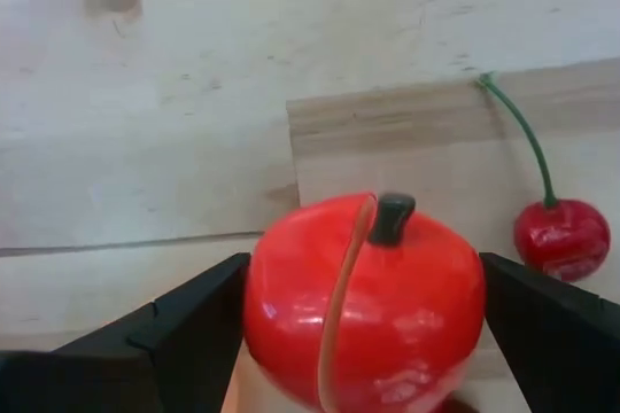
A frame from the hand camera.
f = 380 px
vertical offset of the cherry at (562, 236) from the tool axis in the tool frame, in cm? -> up 1.3cm
Which way is the cherry at (562, 236) from the gripper, left or right? -> right
If I'm looking through this camera, how far away is the cherry at (562, 236), in cm? -> about 9.8cm
